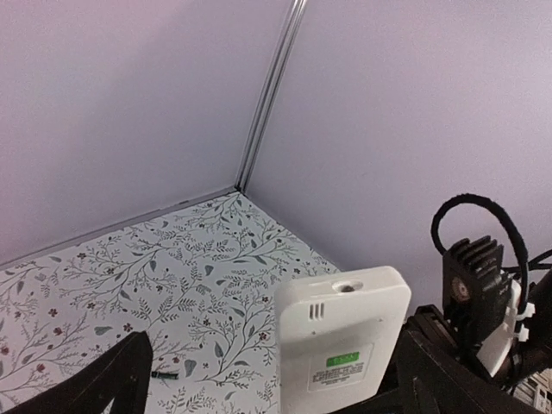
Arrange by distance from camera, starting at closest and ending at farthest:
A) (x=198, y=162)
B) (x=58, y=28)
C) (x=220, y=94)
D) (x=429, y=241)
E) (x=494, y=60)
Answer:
1. (x=58, y=28)
2. (x=494, y=60)
3. (x=429, y=241)
4. (x=220, y=94)
5. (x=198, y=162)

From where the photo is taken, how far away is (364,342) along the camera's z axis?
0.109 meters

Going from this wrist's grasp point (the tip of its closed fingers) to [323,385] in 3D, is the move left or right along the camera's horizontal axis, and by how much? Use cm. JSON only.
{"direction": "right", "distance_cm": 2.3}

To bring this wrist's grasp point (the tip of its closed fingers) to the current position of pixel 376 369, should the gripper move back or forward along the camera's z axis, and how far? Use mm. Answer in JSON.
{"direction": "forward", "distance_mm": 26}

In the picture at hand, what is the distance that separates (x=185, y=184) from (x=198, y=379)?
49.6cm

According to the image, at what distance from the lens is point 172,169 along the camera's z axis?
2.270ft

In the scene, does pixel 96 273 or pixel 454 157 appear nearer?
pixel 96 273

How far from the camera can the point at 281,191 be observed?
34.06 inches

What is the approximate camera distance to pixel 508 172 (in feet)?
1.564

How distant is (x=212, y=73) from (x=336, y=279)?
625 millimetres

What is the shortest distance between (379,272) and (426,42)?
2.043ft

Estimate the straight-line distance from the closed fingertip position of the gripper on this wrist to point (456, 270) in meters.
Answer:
0.095

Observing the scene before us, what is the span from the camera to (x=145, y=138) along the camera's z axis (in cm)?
57.6

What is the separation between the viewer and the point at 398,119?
606mm

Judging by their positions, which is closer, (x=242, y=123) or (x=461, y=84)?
(x=461, y=84)

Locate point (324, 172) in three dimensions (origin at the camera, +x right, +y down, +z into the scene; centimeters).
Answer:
(13.4, -8.0, 76.1)

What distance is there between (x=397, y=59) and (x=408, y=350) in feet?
2.140

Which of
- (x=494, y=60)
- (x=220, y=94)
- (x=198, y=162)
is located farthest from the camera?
(x=198, y=162)

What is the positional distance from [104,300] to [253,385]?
0.986 ft

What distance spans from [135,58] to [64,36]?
146mm

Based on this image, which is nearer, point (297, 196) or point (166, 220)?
point (166, 220)

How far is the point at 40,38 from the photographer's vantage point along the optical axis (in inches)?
11.80

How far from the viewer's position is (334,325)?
0.103 m

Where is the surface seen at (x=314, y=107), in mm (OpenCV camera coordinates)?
(106, -247, 734)

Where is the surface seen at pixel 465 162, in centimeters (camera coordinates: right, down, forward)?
(40.9, -8.5, 53.4)

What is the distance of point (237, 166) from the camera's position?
0.895 meters

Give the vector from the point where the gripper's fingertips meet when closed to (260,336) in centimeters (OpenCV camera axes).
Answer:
(-2.5, 19.5, 41.2)
